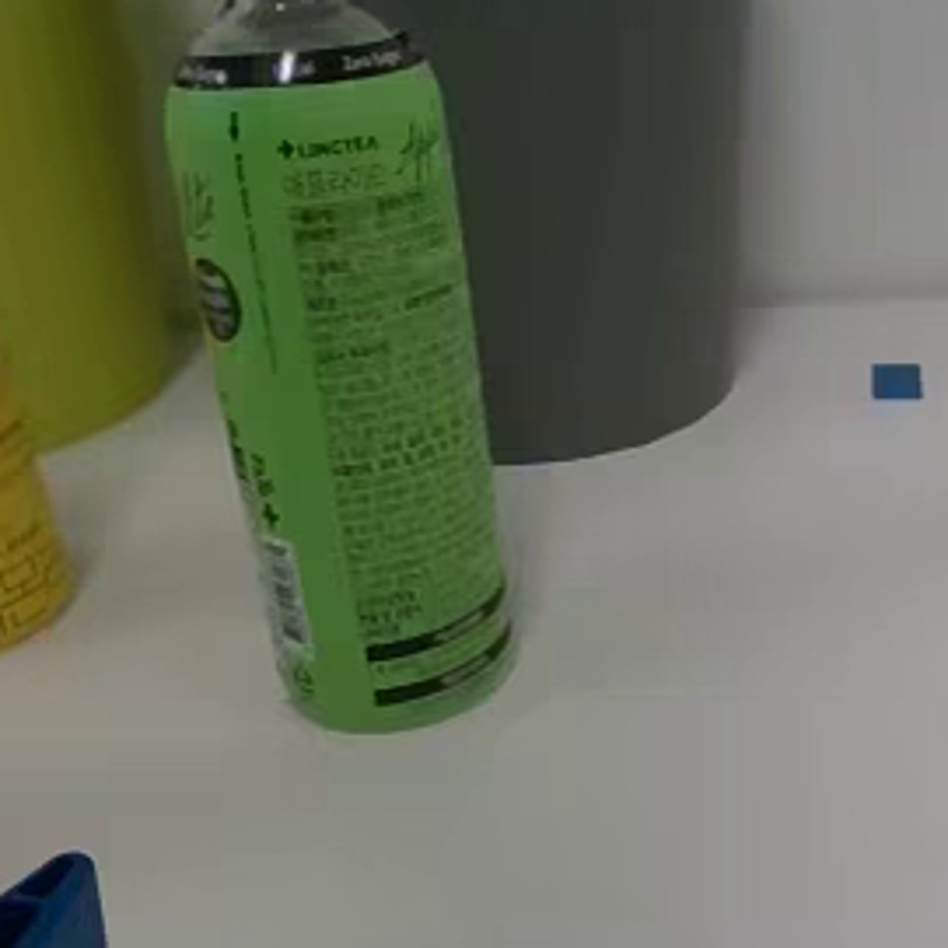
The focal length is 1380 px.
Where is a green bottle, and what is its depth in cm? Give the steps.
Pixel: (313, 173)
Endpoints: (200, 307), (462, 268)
Span in the image = √((462 − 200)² + (307 − 268)²) = 265 px
Real span ≈ 6.1 cm
Depth = focal length × real span / span in the image = 1380 × 6.1 / 265 = 31.8 cm
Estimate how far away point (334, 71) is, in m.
0.290
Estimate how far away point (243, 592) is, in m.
0.428
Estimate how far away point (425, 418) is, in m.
0.324
